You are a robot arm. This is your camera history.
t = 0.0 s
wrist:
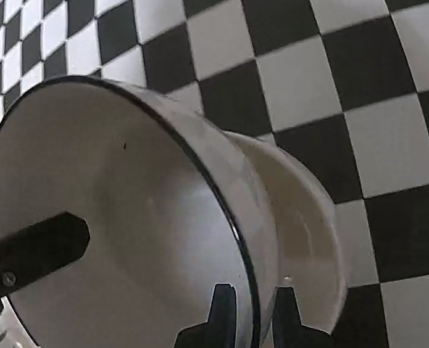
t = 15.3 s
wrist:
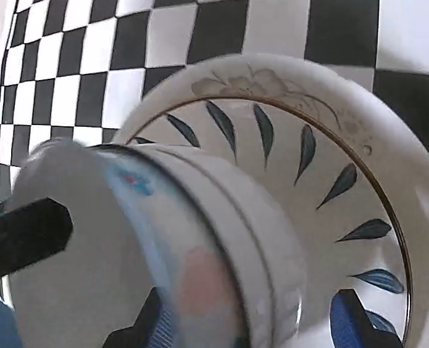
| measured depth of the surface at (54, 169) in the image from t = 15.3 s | 124 millimetres |
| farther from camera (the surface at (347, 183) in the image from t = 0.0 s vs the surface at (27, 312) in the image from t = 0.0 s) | the surface at (347, 183) in the image from t = 0.0 s |
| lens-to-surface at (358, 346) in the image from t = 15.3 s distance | 82 millimetres |
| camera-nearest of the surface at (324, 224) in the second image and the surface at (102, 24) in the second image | the surface at (324, 224) in the second image |
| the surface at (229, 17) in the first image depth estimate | 210 millimetres |
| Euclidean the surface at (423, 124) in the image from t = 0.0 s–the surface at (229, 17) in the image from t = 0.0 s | 123 millimetres |
